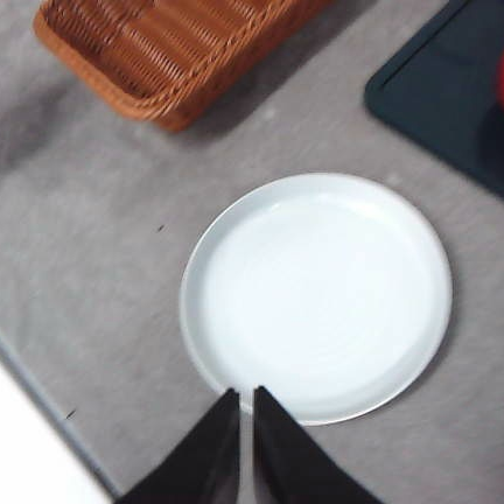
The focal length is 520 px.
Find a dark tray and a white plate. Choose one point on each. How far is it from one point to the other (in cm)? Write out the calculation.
Dark tray: at (435, 90), depth ~ 42.4 cm
White plate: at (316, 291), depth ~ 38.1 cm
Gap across the image ~ 18.9 cm
Depth gap = 42.4 - 38.1 = 4.3 cm
Straight-line distance = sqrt(gap across the image**2 + depth gap**2) = sqrt(18.9**2 + 4.3**2) = 19.4 cm
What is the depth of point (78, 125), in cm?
50.0
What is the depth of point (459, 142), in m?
0.40
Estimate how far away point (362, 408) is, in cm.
33.3
